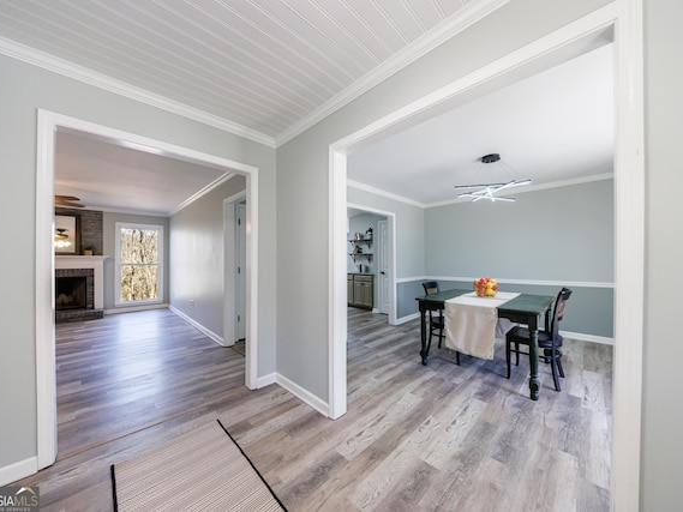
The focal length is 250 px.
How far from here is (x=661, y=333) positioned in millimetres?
809

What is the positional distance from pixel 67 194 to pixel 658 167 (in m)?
7.78

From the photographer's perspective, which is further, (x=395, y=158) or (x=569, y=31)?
(x=395, y=158)

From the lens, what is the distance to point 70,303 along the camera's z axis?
19.2 ft

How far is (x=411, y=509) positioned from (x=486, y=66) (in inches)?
91.1

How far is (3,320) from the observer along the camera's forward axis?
151 centimetres

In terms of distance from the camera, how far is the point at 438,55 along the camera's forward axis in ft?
4.74

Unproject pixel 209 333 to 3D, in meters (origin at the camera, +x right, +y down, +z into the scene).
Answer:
(-2.27, 1.34, 4.39)

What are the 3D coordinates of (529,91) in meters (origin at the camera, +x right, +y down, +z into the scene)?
(1.47, -1.28, 1.93)

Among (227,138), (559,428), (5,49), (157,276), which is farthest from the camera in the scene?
(157,276)

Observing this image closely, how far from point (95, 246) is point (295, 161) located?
260 inches

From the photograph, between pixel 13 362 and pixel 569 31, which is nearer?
pixel 569 31

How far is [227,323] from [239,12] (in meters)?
3.60

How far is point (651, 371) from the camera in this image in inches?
32.5

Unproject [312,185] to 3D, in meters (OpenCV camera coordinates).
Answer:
(-0.26, -0.64, 2.28)

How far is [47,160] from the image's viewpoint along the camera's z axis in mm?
1627

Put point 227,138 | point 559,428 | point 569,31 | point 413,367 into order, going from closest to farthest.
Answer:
point 569,31, point 559,428, point 227,138, point 413,367

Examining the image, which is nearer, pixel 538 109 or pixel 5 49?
pixel 5 49

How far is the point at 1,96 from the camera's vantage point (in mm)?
1515

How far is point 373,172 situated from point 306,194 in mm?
1821

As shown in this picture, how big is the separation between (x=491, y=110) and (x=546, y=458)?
2.67 m

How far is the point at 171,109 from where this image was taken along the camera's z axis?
2110 millimetres

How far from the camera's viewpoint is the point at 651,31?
0.84 m
